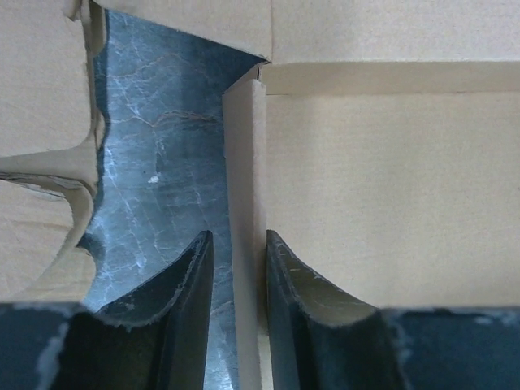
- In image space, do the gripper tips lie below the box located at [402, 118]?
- Yes.
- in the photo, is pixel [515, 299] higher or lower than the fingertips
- Lower.
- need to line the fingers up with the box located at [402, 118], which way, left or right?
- Right.
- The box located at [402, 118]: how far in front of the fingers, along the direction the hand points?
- 0.064 m.
